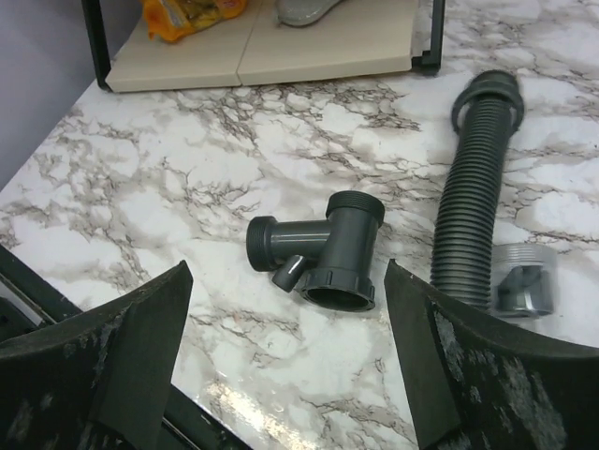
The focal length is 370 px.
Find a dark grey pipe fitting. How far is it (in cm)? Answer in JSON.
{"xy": [331, 248], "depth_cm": 33.7}
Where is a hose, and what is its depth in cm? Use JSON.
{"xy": [462, 246], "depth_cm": 27.4}
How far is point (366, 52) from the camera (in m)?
0.45
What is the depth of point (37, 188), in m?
0.55
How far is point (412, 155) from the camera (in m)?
0.41
